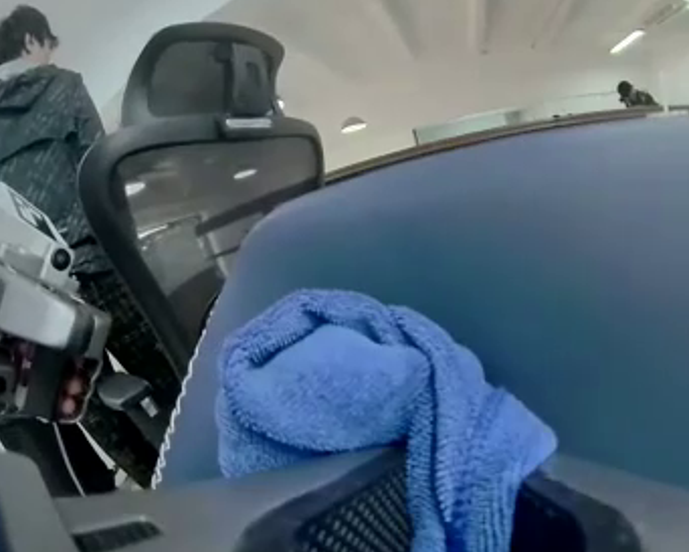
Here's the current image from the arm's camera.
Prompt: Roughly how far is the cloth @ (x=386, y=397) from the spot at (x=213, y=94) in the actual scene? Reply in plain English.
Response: My estimate is 568 mm.

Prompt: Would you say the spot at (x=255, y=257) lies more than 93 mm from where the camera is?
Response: Yep.

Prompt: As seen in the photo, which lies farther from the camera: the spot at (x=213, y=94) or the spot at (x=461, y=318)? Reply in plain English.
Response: The spot at (x=213, y=94) is deeper.

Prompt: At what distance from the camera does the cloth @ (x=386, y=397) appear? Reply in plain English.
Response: Approximately 96 mm.

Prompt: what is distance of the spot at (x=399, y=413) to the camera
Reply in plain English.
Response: Approximately 94 mm.

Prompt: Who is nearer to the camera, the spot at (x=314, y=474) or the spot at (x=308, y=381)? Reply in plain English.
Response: Should be the spot at (x=314, y=474).

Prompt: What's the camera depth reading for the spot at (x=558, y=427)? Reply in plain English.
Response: Approximately 81 mm.

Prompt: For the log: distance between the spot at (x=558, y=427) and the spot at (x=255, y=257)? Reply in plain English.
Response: Straight line: 152 mm.

